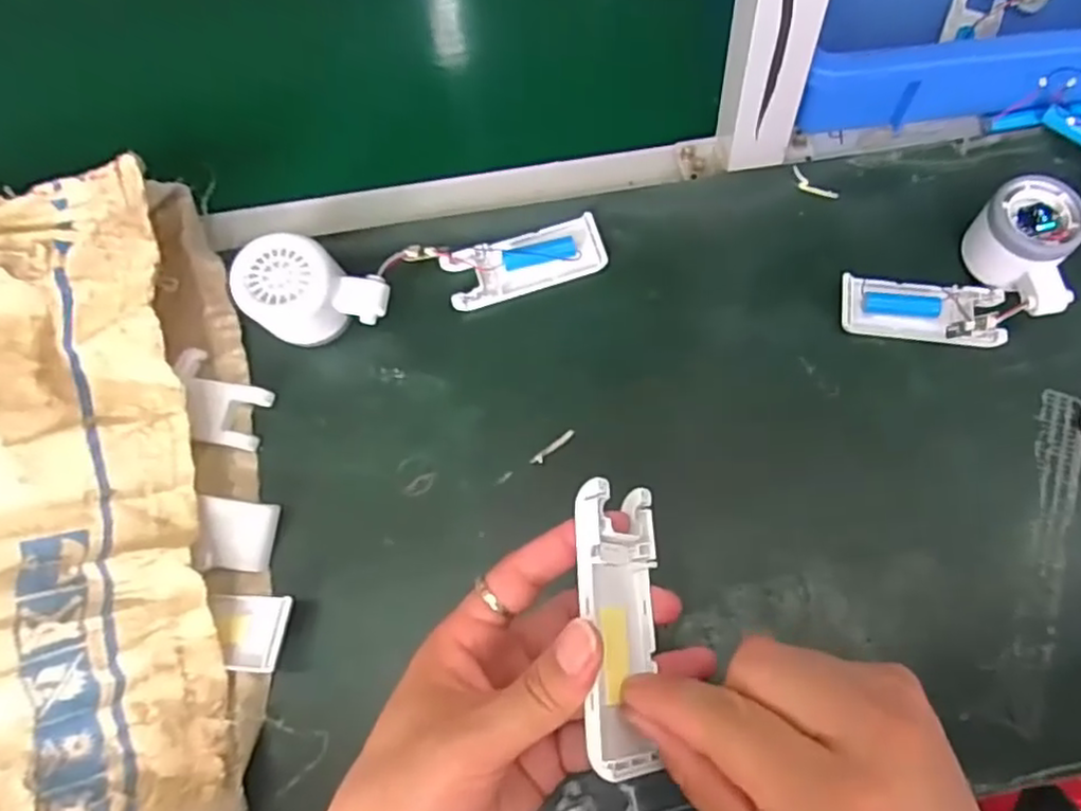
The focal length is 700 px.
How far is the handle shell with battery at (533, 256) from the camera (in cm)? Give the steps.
Edge pixels: (451, 296), (606, 249)
Real size ~ 10.7 cm
Size in the image = sqrt((606 - 451)**2 + (296 - 249)**2) = 162 px
Depth = focal length * real size / size in the image = 700 * 10.7 / 162 = 46.2 cm
